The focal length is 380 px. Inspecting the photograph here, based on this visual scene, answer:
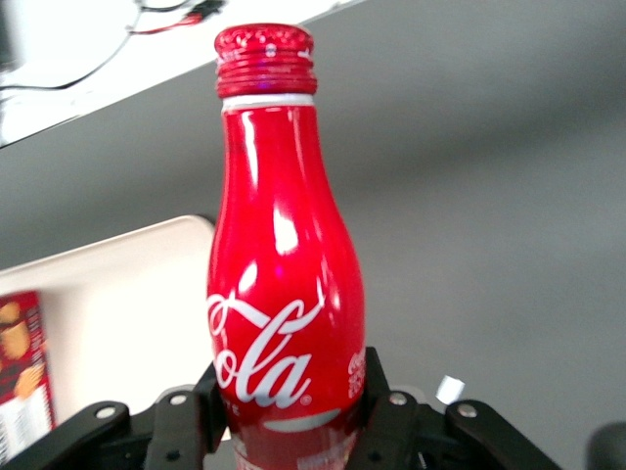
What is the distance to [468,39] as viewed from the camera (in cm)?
38.7

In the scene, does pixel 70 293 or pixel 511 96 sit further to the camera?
pixel 70 293

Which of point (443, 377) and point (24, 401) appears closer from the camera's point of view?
point (443, 377)

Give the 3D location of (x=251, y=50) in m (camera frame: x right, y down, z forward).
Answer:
(-0.017, -0.047, 0.095)

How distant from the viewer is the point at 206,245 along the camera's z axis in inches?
17.23

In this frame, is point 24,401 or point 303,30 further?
point 24,401

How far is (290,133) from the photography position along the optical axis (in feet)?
0.328

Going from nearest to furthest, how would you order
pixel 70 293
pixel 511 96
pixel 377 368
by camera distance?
pixel 377 368 < pixel 511 96 < pixel 70 293

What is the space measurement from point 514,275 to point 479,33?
0.253 m

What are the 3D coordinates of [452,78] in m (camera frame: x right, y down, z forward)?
(0.141, -0.164, 0.391)

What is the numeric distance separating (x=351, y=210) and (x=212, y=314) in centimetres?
31.4

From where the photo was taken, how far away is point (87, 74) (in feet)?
1.478

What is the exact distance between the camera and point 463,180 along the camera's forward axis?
394mm

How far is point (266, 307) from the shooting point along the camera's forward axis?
0.333 ft

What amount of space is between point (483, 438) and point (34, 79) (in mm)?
590

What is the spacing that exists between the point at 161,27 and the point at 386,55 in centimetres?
26.1

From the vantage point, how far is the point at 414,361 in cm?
41.0

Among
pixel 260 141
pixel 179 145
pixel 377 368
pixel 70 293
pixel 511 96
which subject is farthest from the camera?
pixel 70 293

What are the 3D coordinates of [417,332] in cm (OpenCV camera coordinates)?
(10.8, 10.5, 40.8)

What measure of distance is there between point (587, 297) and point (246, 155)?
0.417 m

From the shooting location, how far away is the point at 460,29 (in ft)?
1.271

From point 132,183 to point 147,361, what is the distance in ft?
0.706

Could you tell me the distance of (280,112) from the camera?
9.9cm
